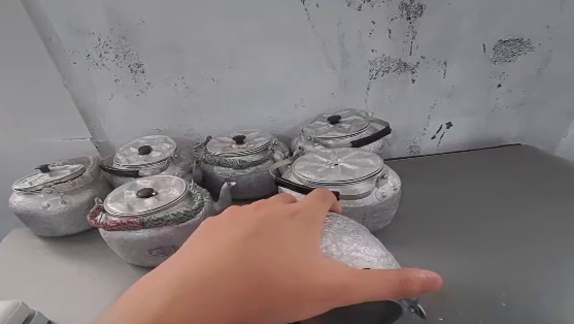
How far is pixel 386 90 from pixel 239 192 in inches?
13.13

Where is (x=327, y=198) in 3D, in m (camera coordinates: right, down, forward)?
(0.028, 0.035, 0.231)

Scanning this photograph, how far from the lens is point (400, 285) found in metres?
0.166

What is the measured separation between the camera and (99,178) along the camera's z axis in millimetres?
461

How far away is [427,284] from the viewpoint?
17.7 centimetres

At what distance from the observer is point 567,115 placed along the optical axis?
2.211 feet

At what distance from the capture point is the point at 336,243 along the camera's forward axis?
20.7 centimetres

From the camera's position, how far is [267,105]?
571 millimetres

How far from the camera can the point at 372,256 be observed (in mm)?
209

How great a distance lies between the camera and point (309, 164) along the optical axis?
0.397 m

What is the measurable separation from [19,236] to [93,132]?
0.256 meters

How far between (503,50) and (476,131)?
0.579ft

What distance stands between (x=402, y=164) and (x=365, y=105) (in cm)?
14.6

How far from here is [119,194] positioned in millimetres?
371

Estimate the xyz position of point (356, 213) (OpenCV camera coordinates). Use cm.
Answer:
(7.4, 7.4, 35.5)

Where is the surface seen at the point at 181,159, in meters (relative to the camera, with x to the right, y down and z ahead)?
(-0.161, -0.006, 0.483)
